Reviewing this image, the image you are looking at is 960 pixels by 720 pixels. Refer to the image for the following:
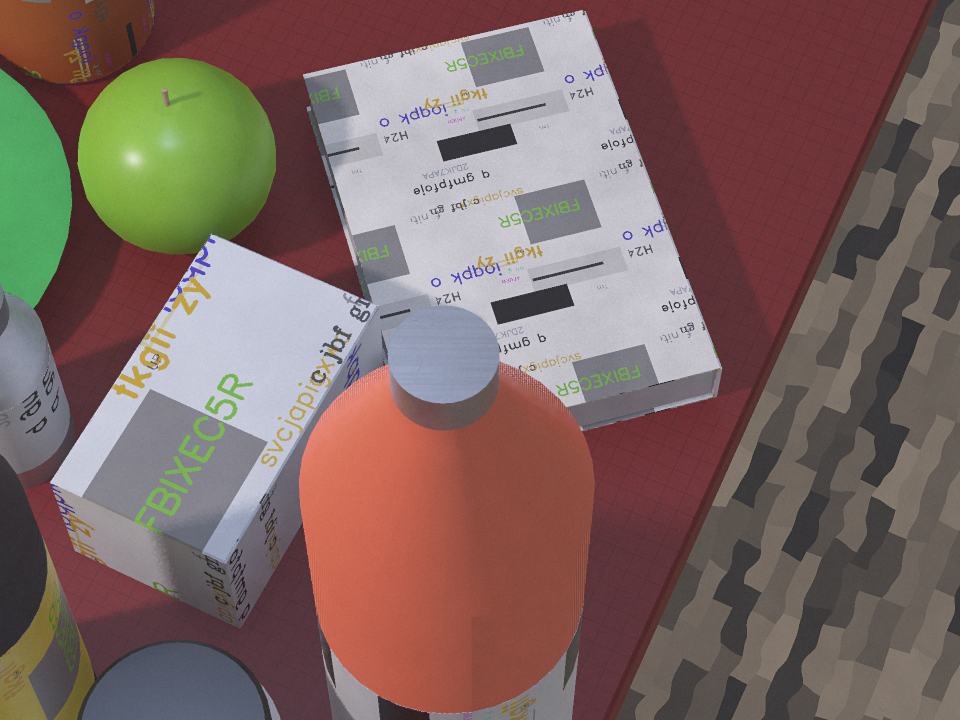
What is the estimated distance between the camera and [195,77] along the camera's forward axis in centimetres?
96.5

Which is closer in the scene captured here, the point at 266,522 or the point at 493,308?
the point at 266,522

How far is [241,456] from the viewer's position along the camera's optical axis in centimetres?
89.2

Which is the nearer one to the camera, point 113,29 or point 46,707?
point 46,707

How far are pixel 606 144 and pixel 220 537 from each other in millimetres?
255

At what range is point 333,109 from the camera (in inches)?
39.97

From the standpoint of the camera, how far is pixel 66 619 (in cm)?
81.1

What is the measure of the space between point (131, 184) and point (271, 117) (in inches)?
4.32

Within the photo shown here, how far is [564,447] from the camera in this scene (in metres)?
0.686

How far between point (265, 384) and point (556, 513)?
0.253m

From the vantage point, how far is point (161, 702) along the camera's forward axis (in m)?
0.768

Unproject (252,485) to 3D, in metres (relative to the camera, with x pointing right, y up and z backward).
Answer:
(-0.086, -0.047, -0.886)

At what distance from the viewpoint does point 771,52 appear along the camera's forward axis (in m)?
1.062

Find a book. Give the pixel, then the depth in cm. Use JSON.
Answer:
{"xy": [516, 213], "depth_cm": 99.0}

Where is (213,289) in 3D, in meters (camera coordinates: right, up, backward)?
(-0.105, 0.028, -0.927)

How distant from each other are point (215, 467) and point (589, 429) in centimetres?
16.6

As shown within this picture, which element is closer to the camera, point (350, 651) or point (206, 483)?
point (350, 651)

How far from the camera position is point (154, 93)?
95.8cm
